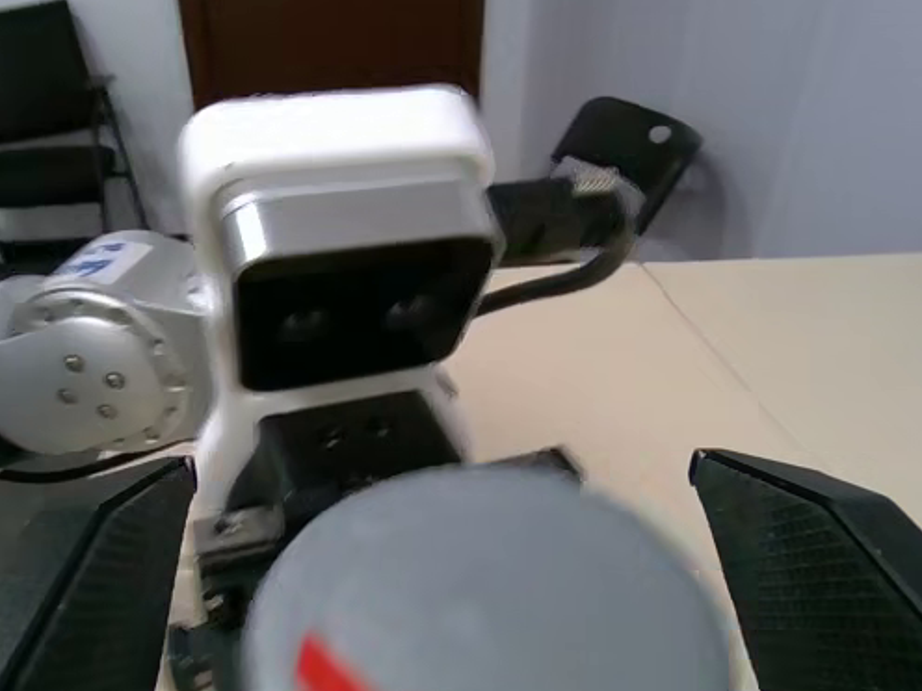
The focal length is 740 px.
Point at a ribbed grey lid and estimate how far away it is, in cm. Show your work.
Pixel: (502, 602)
Edges: (244, 667), (727, 667)
Size in the image = 727 − 244 = 483 px
Actual size ≈ 5.1 cm
Depth = focal length × actual size / size in the image = 740 × 5.1 / 483 = 7.8 cm
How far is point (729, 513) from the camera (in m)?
0.09
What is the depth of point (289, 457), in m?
0.14
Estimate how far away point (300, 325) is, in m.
0.12
